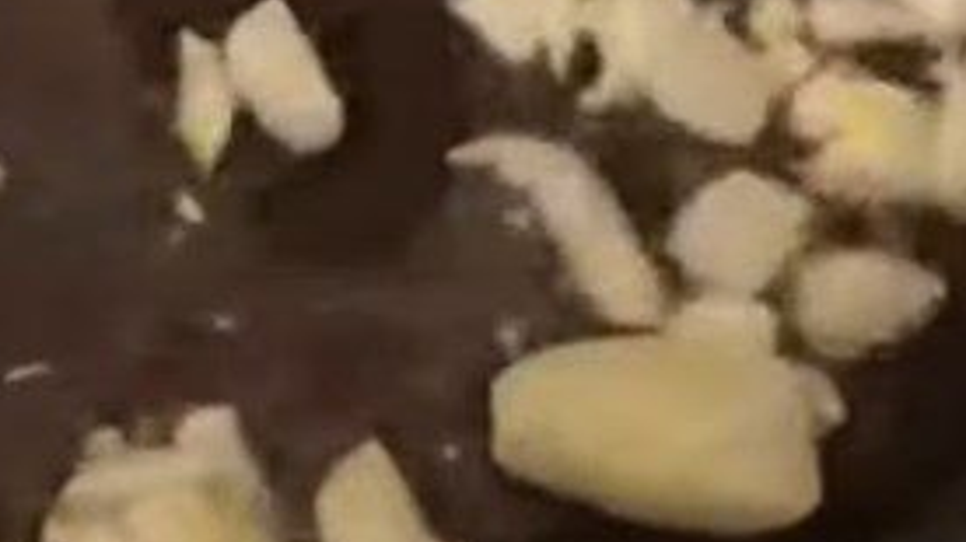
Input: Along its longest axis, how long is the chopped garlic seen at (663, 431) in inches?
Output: 1.1 in
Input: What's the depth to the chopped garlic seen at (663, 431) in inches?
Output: 21.8 in
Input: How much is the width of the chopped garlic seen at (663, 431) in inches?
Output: 0.7 in
